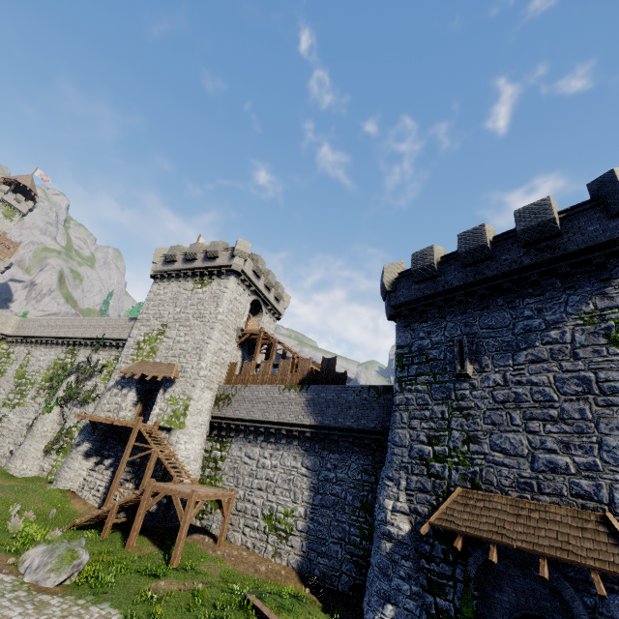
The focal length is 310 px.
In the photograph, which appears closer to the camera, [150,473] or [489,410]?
[489,410]

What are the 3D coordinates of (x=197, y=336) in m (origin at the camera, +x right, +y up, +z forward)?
(-9.56, -2.28, 26.48)

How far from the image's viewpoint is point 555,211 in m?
12.5

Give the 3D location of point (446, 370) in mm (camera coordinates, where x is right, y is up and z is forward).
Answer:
(6225, -2794, 14078)

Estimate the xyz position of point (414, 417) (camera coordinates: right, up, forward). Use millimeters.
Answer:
(4861, -4995, 14336)

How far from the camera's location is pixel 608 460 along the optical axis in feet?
30.1

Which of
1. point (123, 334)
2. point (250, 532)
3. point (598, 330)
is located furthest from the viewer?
point (123, 334)

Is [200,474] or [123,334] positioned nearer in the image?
[200,474]

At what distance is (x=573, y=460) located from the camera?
384 inches

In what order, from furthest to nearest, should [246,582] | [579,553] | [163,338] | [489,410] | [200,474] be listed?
[163,338]
[200,474]
[246,582]
[489,410]
[579,553]

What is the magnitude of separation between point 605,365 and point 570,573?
246 inches

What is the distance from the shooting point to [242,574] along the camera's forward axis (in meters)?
16.0

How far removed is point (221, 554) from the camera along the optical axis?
1742 cm

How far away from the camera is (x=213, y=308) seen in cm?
2744

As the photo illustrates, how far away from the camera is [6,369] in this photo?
3784 cm

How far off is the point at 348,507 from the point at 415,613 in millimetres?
5826

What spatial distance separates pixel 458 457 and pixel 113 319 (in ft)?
120

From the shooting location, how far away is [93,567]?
1330 cm

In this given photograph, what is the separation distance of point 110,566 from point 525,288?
22.2 meters

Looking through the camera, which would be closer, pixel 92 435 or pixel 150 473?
pixel 150 473

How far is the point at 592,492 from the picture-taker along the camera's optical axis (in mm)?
9164

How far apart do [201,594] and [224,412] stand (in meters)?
12.2

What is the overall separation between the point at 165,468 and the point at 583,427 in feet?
75.2
